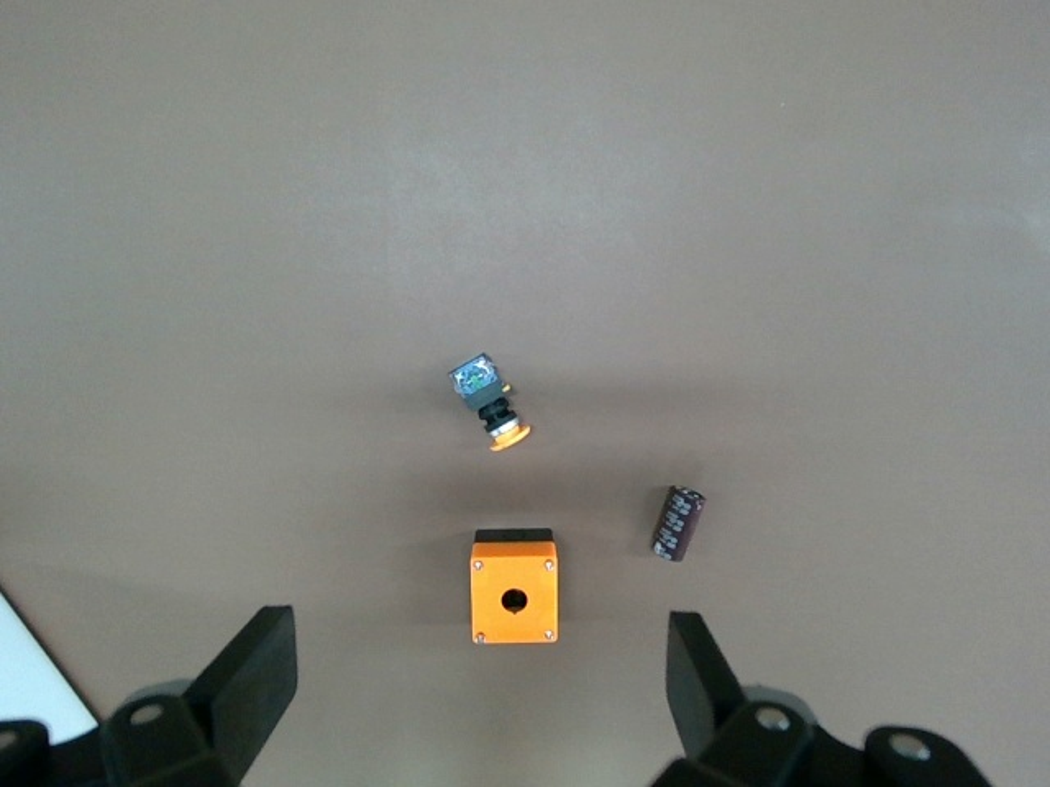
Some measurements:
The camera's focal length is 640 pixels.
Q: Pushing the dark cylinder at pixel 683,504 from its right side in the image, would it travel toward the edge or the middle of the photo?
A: the middle
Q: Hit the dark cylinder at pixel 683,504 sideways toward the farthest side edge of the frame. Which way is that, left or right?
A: left
